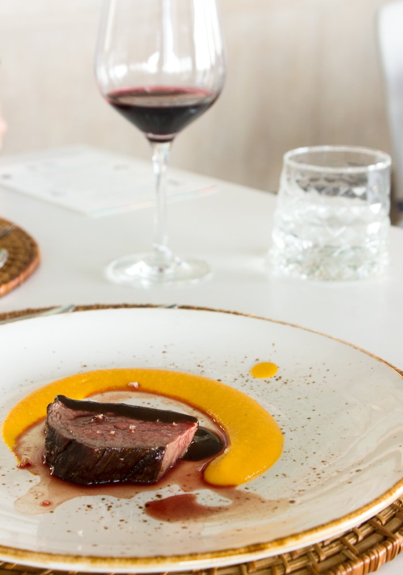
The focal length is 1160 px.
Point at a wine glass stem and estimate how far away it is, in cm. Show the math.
Position in the image: (160, 200)
Opposite edges: (160, 142), (161, 263)
Size in pixels = √((161 − 160)² + (263 − 142)²) = 121 px
Actual size ≈ 9.0 cm
Distance from the camera = focal length × actual size / size in pixels = 1160 × 9.0 / 121 = 86.3 cm
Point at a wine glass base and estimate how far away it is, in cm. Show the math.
Position in the image: (156, 271)
Opposite edges: (106, 271), (209, 272)
Size in pixels = √((209 − 106)² + (272 − 271)²) = 103 px
Actual size ≈ 7.8 cm
Distance from the camera = focal length × actual size / size in pixels = 1160 × 7.8 / 103 = 87.8 cm
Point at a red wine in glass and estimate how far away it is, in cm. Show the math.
Position in the image: (160, 108)
Opposite edges: (107, 102), (213, 102)
Size in pixels = 213 − 107 = 106 px
Actual size ≈ 7.6 cm
Distance from the camera = focal length × actual size / size in pixels = 1160 × 7.6 / 106 = 83.2 cm
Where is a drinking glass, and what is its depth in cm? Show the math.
Position in the image: (332, 213)
Opposite edges: (315, 279), (349, 146)
Size in pixels = √((349 − 315)² + (279 − 146)²) = 137 px
Actual size ≈ 10.1 cm
Distance from the camera = focal length × actual size / size in pixels = 1160 × 10.1 / 137 = 85.5 cm
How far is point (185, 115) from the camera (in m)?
0.827
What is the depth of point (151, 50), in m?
0.819
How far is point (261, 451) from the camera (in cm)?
59.7
